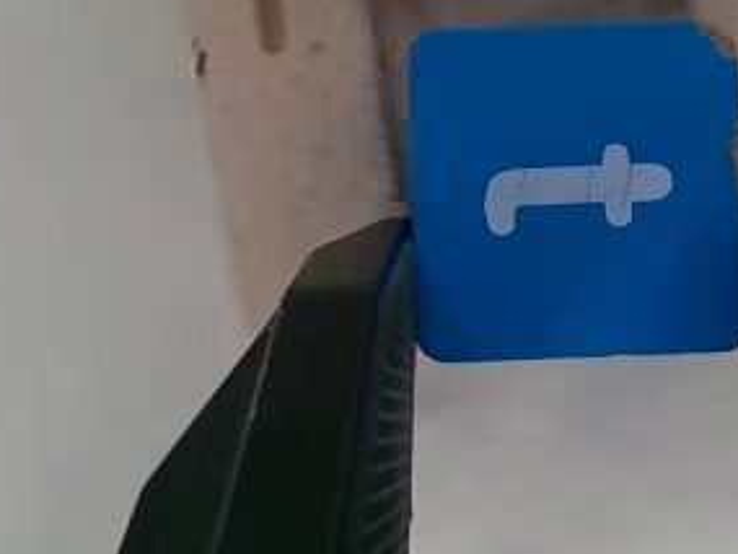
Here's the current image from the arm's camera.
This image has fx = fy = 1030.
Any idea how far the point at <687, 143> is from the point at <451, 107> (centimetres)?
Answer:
about 2.1 cm
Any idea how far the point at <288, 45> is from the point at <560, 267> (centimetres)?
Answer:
about 3.7 cm
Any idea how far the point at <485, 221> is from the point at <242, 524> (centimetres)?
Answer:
about 3.7 cm
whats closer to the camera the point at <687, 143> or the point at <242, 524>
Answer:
the point at <242, 524>
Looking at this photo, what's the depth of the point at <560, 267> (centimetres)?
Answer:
about 9.0 cm
